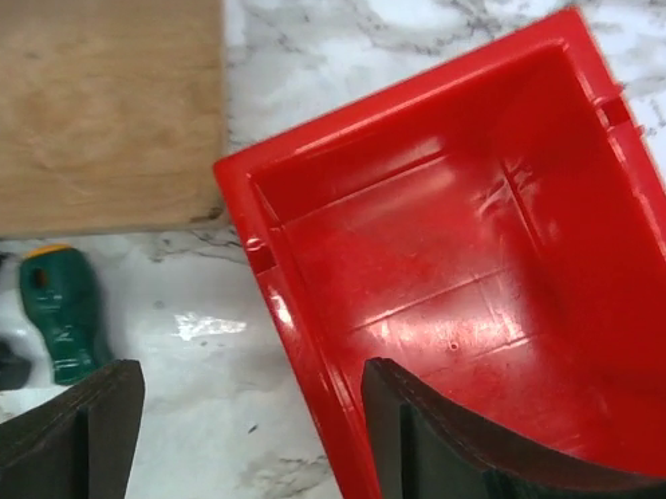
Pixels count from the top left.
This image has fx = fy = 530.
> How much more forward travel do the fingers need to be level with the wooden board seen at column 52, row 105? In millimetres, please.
145 mm
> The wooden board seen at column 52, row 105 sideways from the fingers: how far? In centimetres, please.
Left: 9.5 cm
